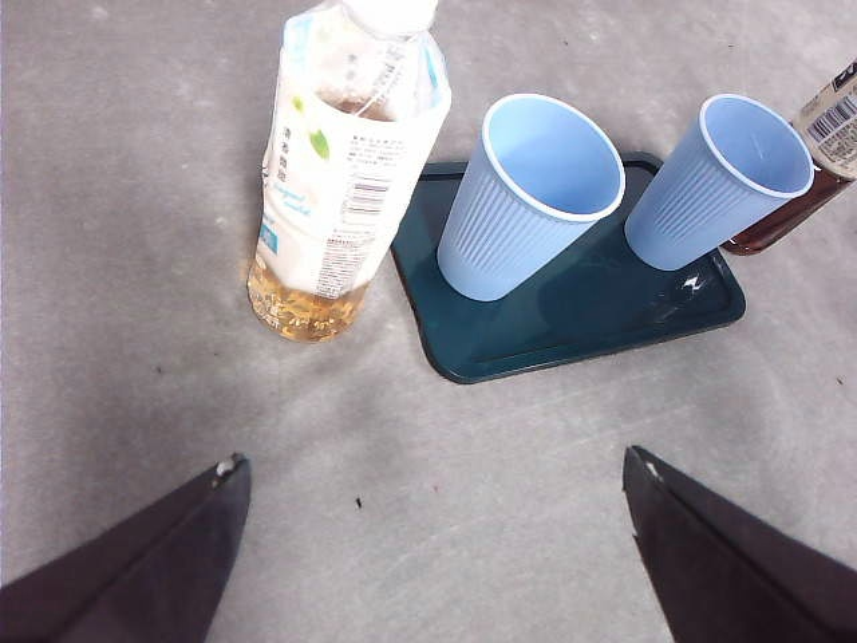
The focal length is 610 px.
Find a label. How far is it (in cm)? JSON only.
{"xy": [340, 170], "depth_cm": 21.9}
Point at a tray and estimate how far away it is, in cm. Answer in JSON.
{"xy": [596, 302], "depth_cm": 41.5}
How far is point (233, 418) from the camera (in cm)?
30.9
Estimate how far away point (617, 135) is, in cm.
51.3
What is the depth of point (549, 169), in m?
0.359
